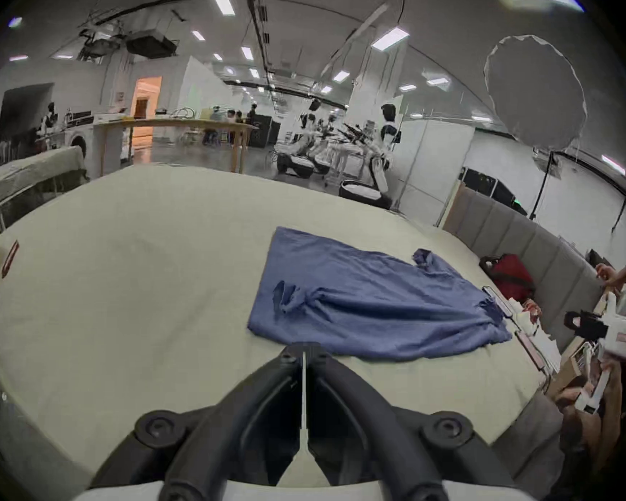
**Question:** Give me the range from the camera to pixel (383, 131).
**Answer:** About 2.17m

**Question:** Camera-to-pixel (228, 163) range?
**Answer:** About 3.79m

**Question:** Let me check the distance from pixel (228, 163) to pixel (399, 122).
**Answer:** About 3.71m

**Question:** Tell me the distance from the camera to pixel (339, 168).
**Answer:** About 4.44m

